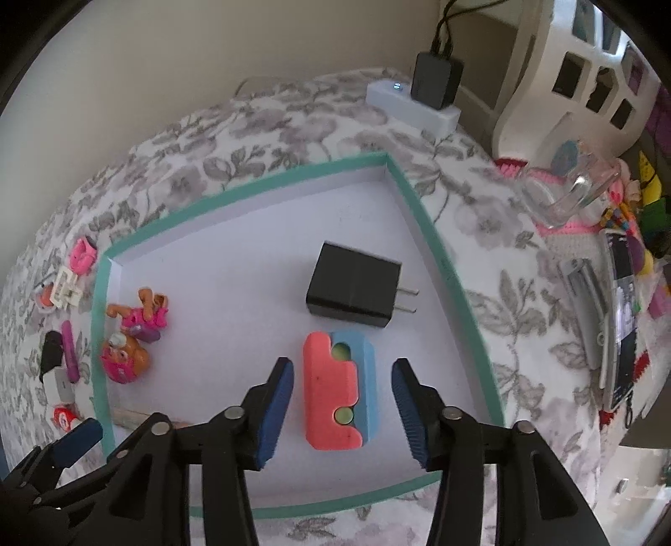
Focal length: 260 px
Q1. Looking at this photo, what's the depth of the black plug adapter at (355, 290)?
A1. 151 millimeters

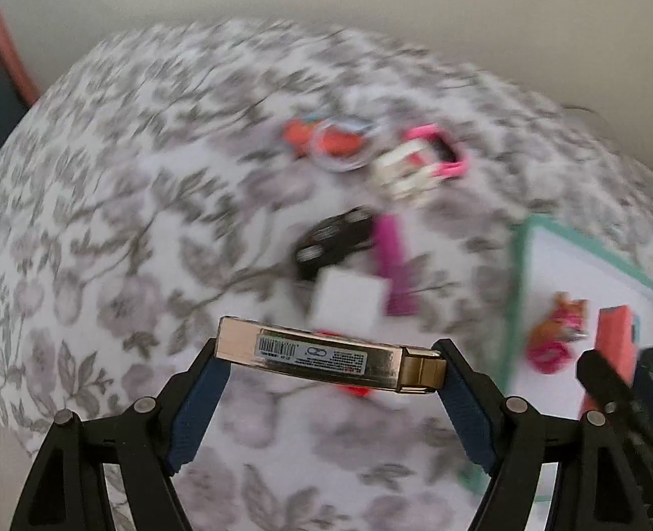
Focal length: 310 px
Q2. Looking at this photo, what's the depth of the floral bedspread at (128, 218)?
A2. 250 millimeters

